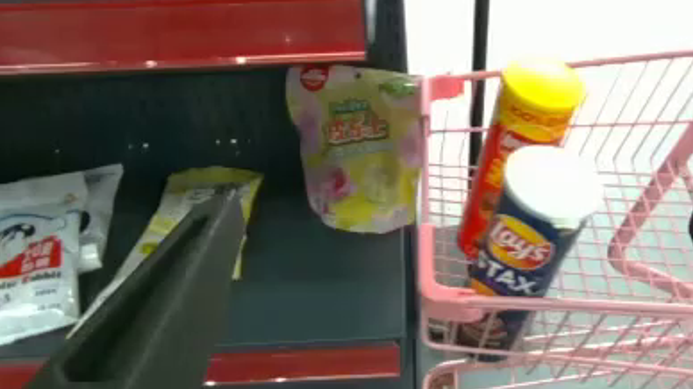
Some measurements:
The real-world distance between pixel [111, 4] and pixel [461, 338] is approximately 39 centimeters.
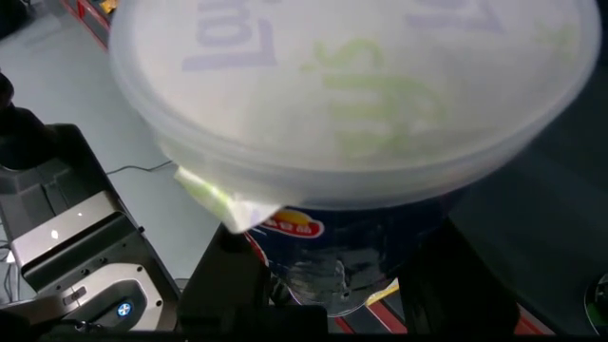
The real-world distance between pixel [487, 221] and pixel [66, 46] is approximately 271 centimeters.
